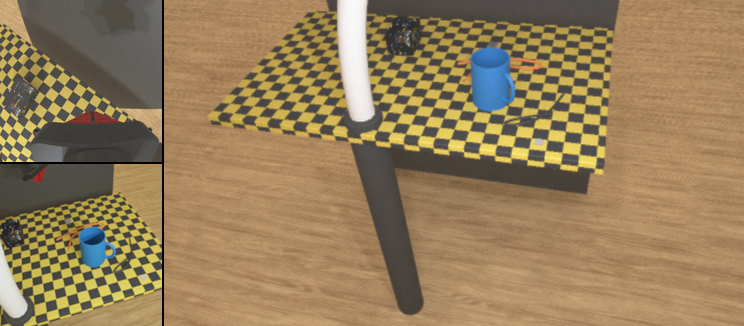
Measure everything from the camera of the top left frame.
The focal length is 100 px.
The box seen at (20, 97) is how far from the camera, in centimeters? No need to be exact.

I'd estimate 24 cm.

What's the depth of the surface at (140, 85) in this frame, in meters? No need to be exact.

I'd estimate 0.37 m.

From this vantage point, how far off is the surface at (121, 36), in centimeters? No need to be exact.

24 cm from the camera.

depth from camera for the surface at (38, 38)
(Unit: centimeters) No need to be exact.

About 57 cm.

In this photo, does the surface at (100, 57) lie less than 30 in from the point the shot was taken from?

yes

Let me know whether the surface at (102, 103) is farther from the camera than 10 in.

yes

